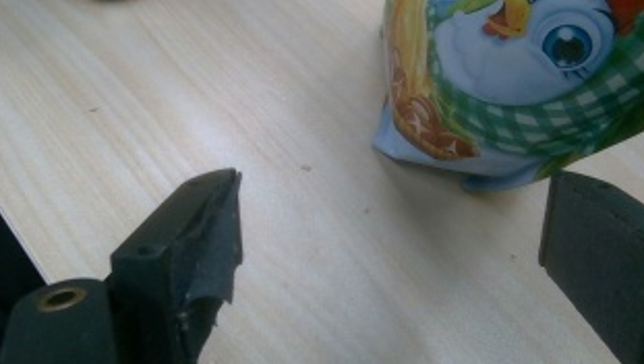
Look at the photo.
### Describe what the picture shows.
Two dark gripper fingers are over a light wood-grain surface, with a colorful bag printed with a cartoon bird in a green checked cloth at the upper right.

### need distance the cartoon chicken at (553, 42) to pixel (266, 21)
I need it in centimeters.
~12.9 centimetres

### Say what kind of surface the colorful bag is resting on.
A light wood-grain surface.

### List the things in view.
A colorful bag with a cartoon bird on it, a light wood-grain surface and two dark gripper fingers are in view.

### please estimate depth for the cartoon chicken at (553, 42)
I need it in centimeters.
~9.1 centimetres

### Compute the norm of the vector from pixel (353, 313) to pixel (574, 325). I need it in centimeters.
~7.6 centimetres

